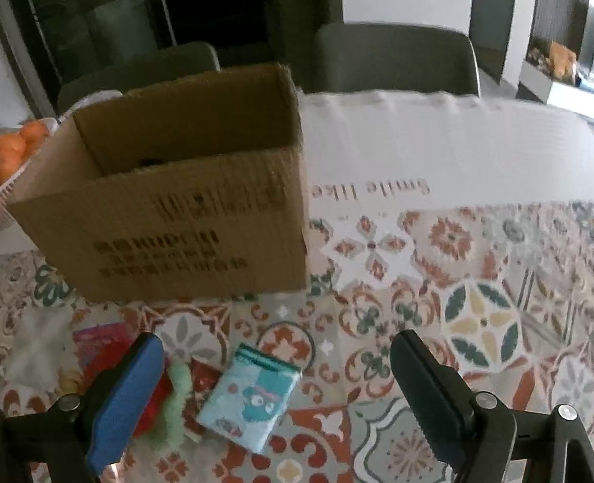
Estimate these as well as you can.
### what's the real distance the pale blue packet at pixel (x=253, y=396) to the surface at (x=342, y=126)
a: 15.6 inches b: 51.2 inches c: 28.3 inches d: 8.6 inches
a

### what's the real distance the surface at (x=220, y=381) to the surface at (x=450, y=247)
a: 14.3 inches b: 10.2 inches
b

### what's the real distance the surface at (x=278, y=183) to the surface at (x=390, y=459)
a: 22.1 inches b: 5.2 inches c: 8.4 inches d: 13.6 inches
c

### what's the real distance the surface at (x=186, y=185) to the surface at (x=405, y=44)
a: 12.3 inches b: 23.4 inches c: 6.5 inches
b

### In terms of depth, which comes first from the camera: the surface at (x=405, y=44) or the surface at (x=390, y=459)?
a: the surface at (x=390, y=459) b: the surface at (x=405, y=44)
a

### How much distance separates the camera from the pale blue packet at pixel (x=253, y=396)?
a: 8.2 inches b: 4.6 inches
a

